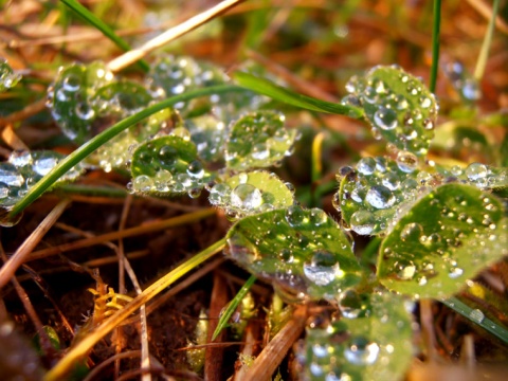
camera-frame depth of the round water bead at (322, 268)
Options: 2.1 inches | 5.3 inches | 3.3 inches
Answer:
2.1 inches
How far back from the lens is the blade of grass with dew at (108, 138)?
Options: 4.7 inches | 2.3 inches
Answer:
2.3 inches
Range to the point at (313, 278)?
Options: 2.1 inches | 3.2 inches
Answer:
2.1 inches
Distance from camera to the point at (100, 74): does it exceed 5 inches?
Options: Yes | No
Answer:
No
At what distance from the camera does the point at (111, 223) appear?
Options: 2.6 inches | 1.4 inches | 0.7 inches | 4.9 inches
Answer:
2.6 inches
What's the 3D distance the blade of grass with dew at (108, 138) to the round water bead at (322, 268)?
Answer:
0.8 inches
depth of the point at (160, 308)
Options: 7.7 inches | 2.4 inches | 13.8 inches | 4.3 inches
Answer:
2.4 inches
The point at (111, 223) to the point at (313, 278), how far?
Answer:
0.9 inches
